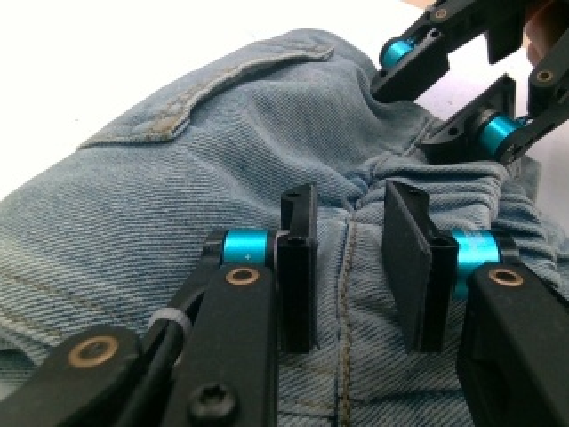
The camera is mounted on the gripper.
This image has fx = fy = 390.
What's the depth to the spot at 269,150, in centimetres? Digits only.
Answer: 11.6
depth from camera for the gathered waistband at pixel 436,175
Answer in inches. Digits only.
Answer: 4.9
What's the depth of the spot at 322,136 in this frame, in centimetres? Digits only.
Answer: 14.4
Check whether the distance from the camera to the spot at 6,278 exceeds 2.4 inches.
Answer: Yep.
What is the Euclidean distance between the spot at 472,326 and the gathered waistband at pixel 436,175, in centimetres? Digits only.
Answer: 6.6
